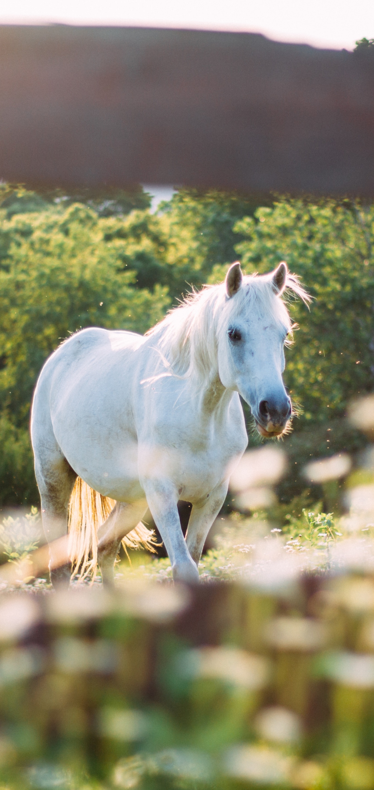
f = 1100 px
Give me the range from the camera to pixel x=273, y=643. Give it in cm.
approximately 231.7 centimeters
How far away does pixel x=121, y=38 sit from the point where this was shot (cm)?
approximately 241.1 centimeters
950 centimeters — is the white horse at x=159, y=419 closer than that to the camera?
yep
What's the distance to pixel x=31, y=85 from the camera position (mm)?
approximately 2414 millimeters
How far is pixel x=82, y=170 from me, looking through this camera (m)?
approximately 2.452 meters
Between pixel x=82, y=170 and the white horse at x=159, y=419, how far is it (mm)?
approximately 2190 millimeters
